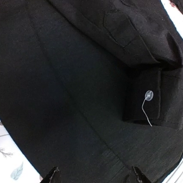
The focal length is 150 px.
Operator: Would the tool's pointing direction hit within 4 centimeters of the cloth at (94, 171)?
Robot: No.
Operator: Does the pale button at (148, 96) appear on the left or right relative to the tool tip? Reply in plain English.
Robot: The side of the gripper that the pale button at (148, 96) is on is the right.
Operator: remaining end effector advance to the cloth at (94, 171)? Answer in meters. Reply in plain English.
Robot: The along-axis distance from the fingertips to the cloth at (94, 171) works out to 0.058 meters.
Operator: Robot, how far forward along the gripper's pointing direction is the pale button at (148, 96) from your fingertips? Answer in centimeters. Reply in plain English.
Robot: The pale button at (148, 96) lies ahead of the gripper tips, along the gripper axis, by 7.6 centimeters.
